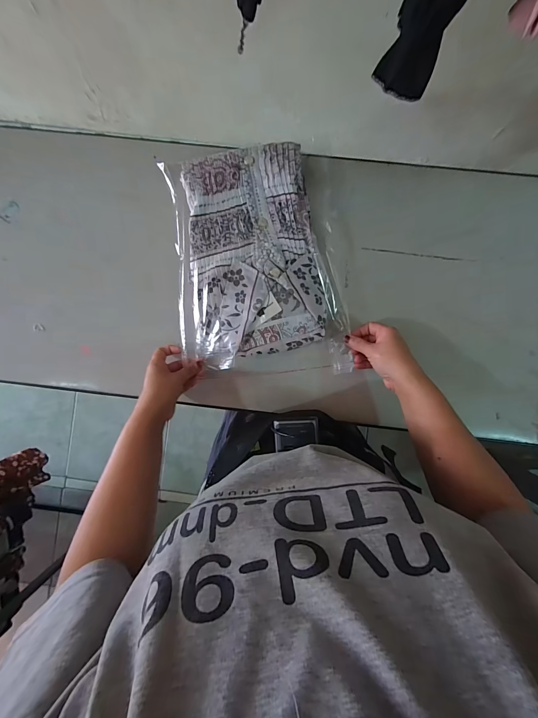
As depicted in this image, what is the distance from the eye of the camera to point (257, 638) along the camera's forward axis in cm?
18.0

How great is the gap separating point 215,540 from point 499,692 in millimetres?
174

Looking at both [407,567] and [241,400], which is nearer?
[407,567]

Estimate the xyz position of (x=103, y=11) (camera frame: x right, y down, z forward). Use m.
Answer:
(-0.425, -0.892, 0.800)

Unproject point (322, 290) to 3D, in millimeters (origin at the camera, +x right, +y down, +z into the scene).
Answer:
(85, -109, 495)

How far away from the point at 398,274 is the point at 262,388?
304 millimetres

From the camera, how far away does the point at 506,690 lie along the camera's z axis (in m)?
0.151

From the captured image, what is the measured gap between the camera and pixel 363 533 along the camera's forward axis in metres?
0.230

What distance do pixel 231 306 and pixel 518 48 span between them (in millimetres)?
1089

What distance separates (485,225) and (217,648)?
63.2cm

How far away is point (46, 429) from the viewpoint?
1.206m

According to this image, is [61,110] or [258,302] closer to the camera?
[258,302]

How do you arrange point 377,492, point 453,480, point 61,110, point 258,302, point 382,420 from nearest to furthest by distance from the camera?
point 377,492, point 453,480, point 258,302, point 382,420, point 61,110

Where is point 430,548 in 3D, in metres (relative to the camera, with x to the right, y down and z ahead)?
(0.111, 0.131, 0.214)

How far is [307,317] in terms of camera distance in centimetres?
48.2

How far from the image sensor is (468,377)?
53.4 cm

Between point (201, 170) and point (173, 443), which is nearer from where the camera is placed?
point (201, 170)

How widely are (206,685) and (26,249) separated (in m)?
0.661

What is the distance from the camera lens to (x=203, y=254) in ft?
1.631

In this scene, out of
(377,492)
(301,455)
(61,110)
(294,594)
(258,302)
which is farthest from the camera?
(61,110)

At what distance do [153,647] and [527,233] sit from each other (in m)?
0.693

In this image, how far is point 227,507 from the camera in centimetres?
25.9

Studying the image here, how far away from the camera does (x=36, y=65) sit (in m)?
1.028
